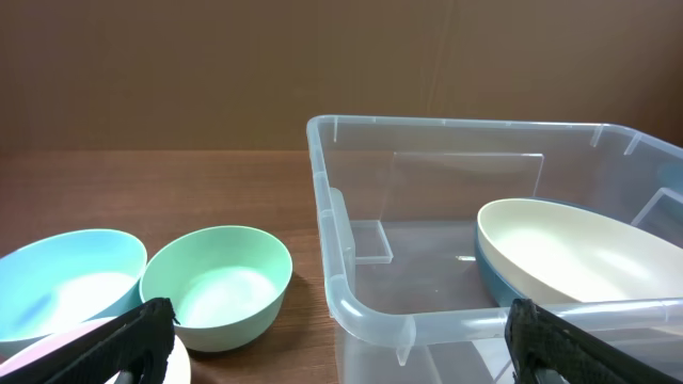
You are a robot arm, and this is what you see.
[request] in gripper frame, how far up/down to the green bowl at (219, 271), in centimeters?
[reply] Go 15cm down.
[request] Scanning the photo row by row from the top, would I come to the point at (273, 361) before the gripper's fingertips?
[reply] No.
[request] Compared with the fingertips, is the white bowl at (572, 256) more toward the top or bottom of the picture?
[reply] The white bowl at (572, 256) is nearer the top of the picture than the fingertips.
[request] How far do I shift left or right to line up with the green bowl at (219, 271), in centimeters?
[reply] Should be 12cm to the left.
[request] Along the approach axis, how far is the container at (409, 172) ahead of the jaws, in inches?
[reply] Around 12in forward.
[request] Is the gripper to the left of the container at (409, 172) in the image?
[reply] Yes
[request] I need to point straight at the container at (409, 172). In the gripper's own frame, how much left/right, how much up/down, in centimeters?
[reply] Aligning the claw with the container at (409, 172) in the gripper frame takes 8cm to the right and 8cm down.
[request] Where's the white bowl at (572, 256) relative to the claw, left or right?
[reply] Easy: right.
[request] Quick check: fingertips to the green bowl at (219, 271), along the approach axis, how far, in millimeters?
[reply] About 200mm.
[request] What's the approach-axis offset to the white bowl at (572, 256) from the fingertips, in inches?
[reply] About 9in.
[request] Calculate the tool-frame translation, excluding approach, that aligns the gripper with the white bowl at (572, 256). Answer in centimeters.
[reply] It's 24cm to the right and 15cm down in the gripper's frame.
